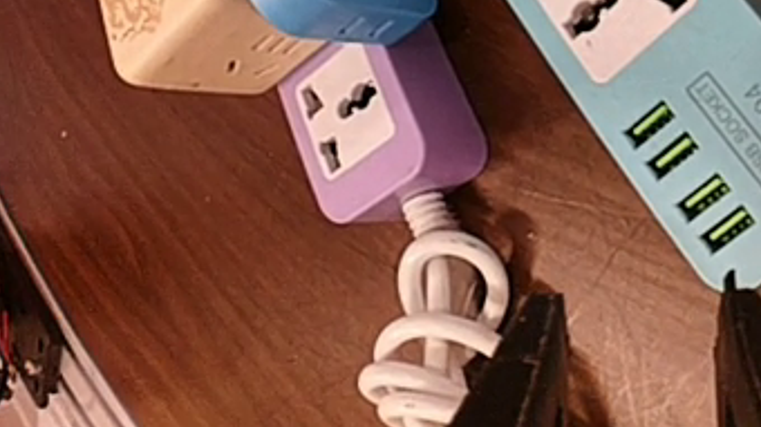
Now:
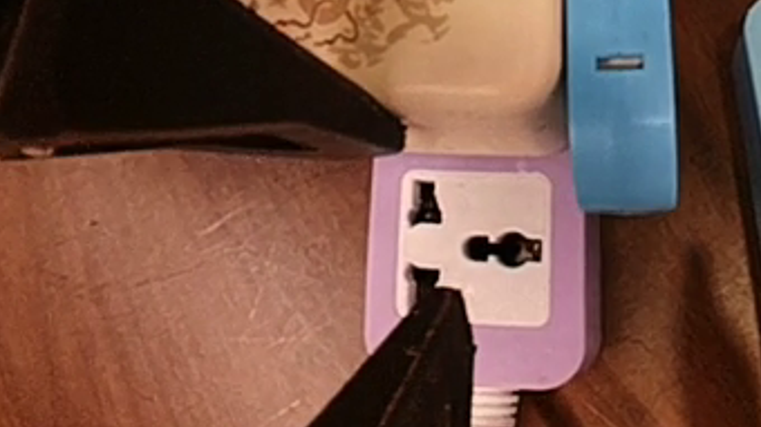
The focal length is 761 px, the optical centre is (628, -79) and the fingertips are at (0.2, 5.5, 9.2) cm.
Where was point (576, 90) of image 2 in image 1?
out of view
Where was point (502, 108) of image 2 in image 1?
out of view
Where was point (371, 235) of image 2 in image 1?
[296, 138]
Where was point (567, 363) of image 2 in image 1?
[416, 151]
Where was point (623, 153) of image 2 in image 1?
out of view
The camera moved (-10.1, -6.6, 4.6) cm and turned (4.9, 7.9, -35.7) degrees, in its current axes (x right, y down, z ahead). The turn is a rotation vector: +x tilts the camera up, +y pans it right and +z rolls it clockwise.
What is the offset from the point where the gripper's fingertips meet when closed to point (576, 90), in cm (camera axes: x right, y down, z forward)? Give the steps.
In image 1: out of view, so can't triangulate
Estimated depth ≈ 11.2 cm
Right of the camera = (x - centre x) * depth / focal length = (576 - 628) * 11.2 / 761 = -0.8 cm
Down from the camera = (y - centre y) * depth / focal length = (90 - (-79)) * 11.2 / 761 = 2.5 cm
Offset = (right, down, depth) - fingertips = (-0.8, 2.5, 11.2) - (0.2, 5.5, 9.2) = (-1.0, -3.0, 2.0) cm
Between the fingers? no
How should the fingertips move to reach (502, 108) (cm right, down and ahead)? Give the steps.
In image 1: out of view, so can't triangulate
Estimated depth ≈ 11.0 cm
Right of the camera = (x - centre x) * depth / focal length = (502 - 628) * 11.0 / 761 = -1.8 cm
Down from the camera = (y - centre y) * depth / focal length = (108 - (-79)) * 11.0 / 761 = 2.7 cm
Offset = (right, down, depth) - fingertips = (-1.8, 2.7, 11.0) - (0.2, 5.5, 9.2) = (-2.0, -2.8, 1.8) cm
Between the fingers? no
